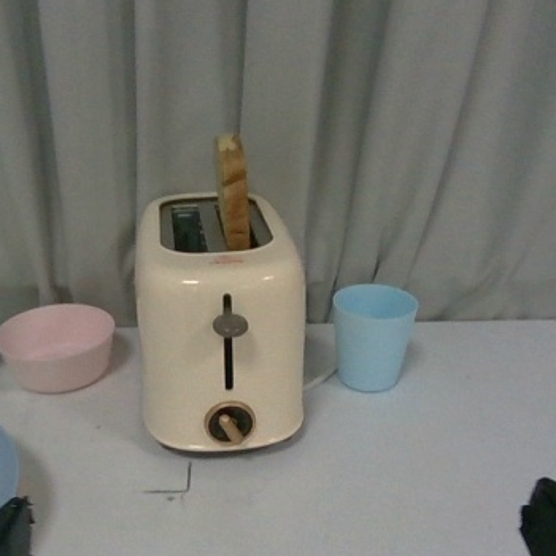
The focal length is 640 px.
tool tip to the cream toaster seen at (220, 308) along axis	32.9 centimetres
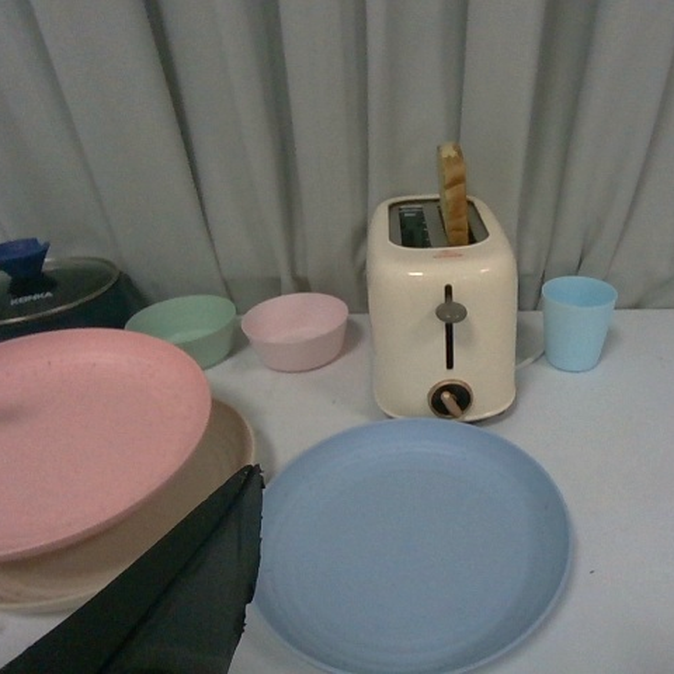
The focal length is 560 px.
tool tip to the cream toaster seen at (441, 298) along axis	33.2 centimetres
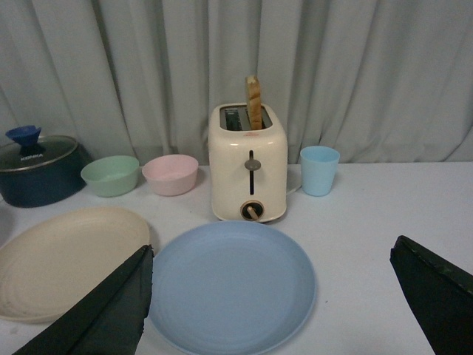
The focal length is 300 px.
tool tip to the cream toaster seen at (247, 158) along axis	33.0 centimetres
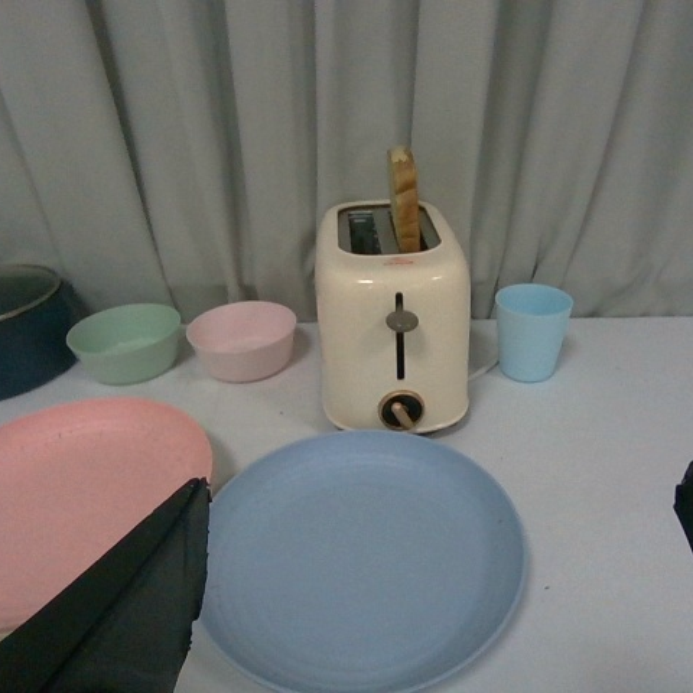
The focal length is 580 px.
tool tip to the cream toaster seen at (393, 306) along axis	33.1 centimetres
